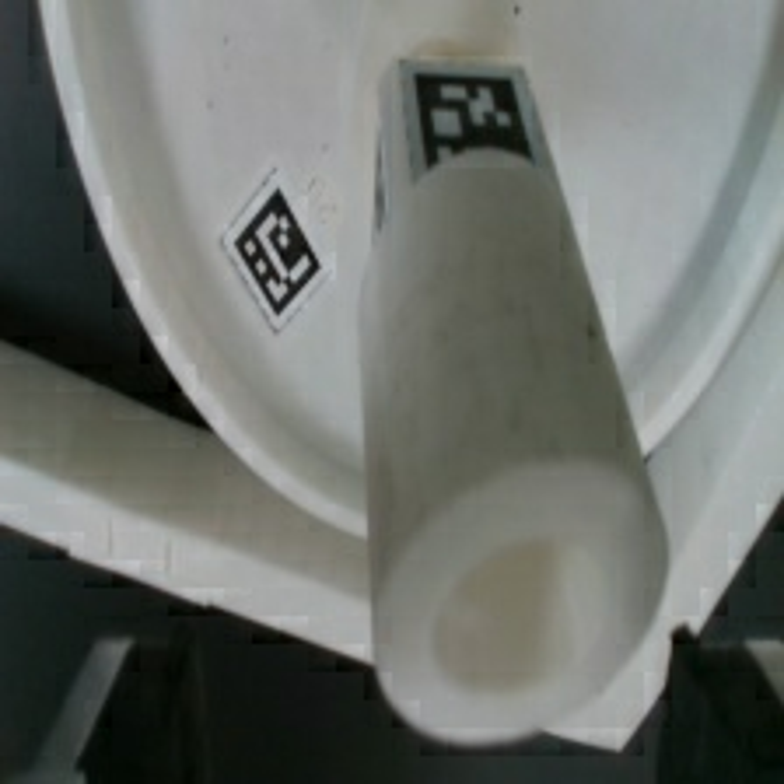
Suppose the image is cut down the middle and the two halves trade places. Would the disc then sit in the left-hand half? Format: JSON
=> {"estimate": "no"}
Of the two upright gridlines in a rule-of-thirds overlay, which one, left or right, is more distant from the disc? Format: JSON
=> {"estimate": "right"}
